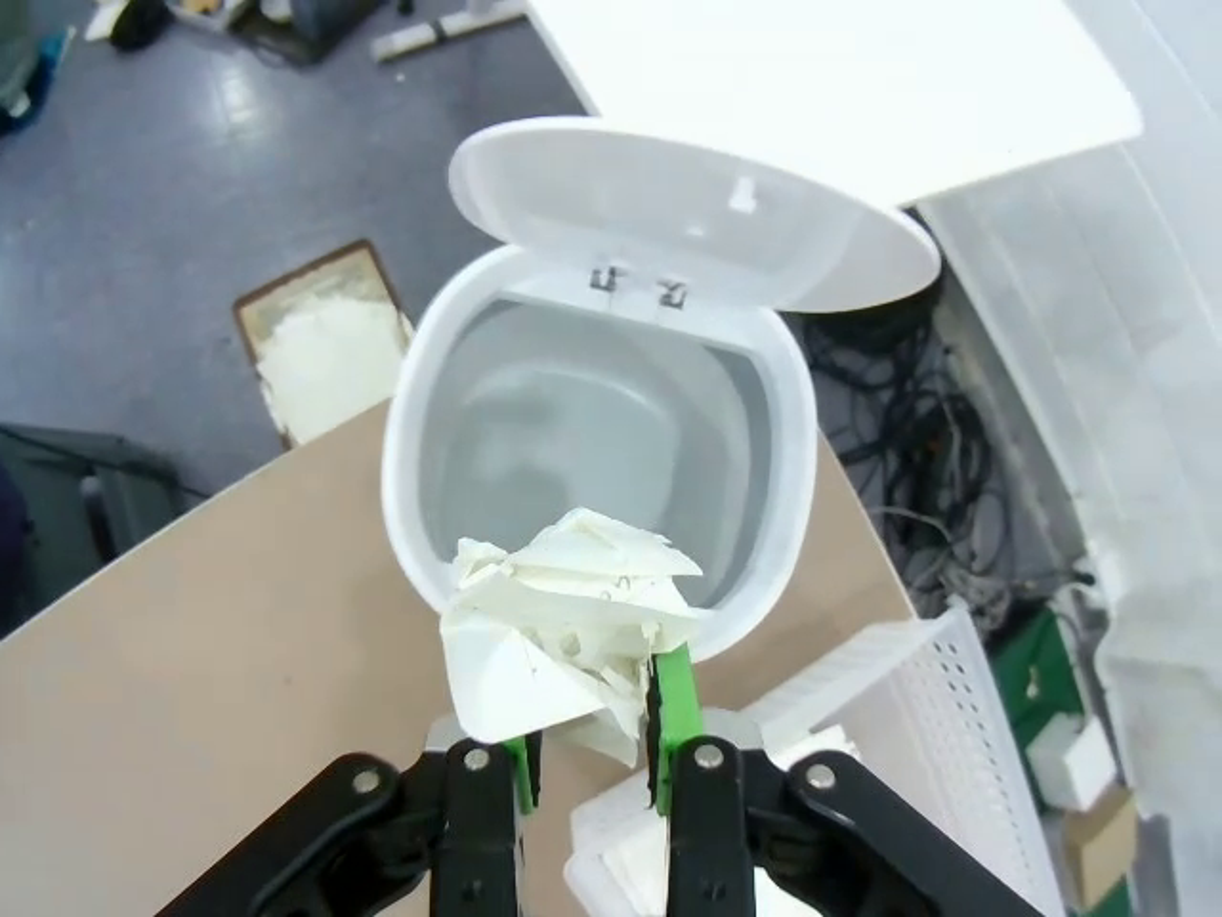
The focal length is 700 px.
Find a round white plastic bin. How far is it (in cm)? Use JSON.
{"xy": [590, 449], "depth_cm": 30.7}
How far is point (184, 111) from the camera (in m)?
1.172
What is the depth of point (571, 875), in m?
0.243
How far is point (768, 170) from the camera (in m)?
0.112
